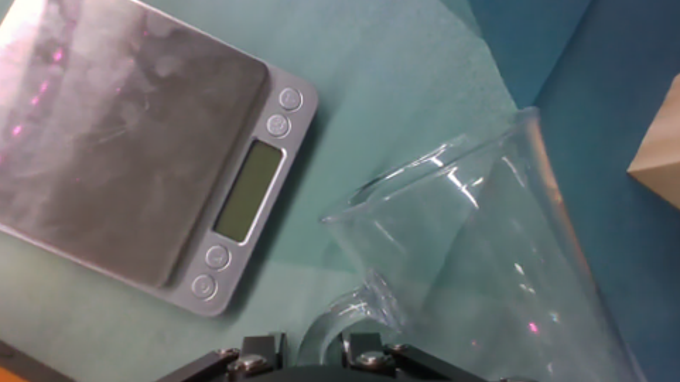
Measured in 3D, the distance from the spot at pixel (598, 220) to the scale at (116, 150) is 216 millimeters.
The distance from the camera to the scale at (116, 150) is 246 millimeters.
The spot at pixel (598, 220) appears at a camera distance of 302 millimeters.
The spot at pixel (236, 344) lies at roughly 263 millimeters from the camera.
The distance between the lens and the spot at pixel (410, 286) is 269 millimeters.
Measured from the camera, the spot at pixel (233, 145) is 258 millimeters away.
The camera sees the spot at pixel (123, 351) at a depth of 254 millimeters.
